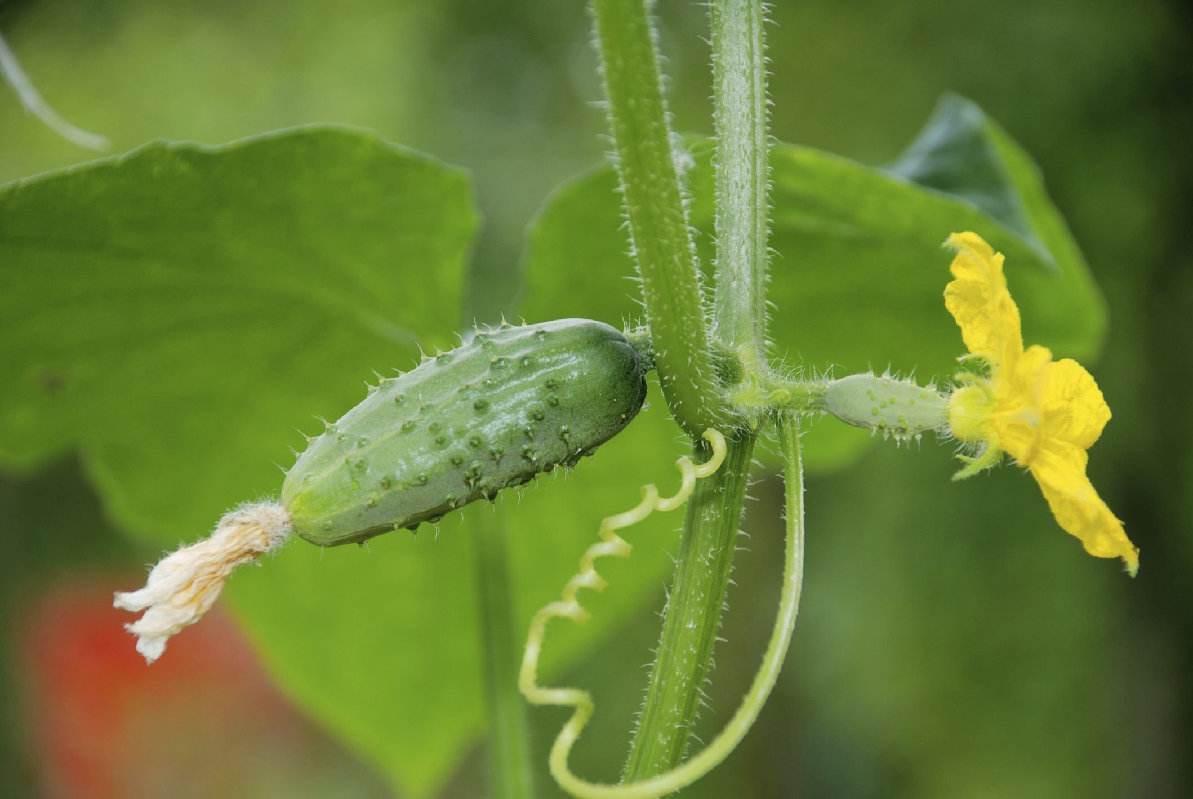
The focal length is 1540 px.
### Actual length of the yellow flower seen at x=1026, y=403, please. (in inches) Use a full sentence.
The estimate for the length of the yellow flower seen at x=1026, y=403 is 1.6 inches.

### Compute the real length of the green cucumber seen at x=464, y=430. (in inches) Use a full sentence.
Taking its longest dimension, the green cucumber seen at x=464, y=430 measures about 1.7 inches.

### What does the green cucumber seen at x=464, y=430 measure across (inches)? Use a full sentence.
Side to side, the width of the green cucumber seen at x=464, y=430 is about 0.7 inches.

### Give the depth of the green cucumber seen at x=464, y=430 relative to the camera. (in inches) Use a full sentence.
The green cucumber seen at x=464, y=430 lies at roughly 6.8 inches from the camera.

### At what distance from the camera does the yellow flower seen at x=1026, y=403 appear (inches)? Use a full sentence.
The range from the camera to the yellow flower seen at x=1026, y=403 is 6.7 inches.

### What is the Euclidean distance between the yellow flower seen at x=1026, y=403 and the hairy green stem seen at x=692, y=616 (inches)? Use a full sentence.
As the crow flies, the yellow flower seen at x=1026, y=403 to the hairy green stem seen at x=692, y=616 is 1.7 inches.

